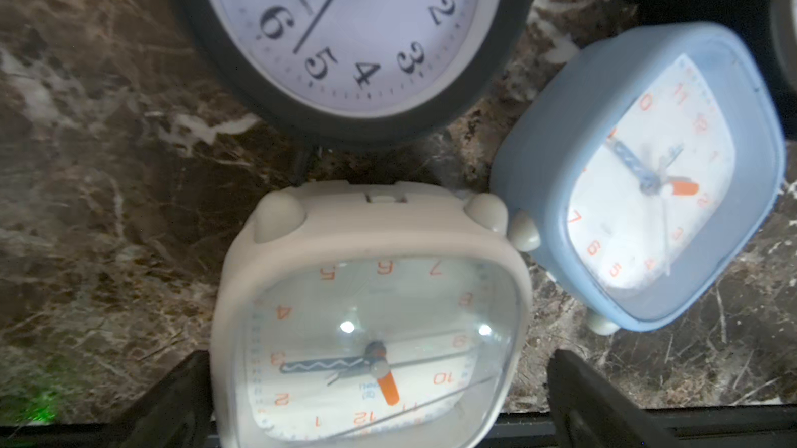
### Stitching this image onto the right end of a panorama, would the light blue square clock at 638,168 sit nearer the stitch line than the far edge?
no

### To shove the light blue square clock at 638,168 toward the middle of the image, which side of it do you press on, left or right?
right

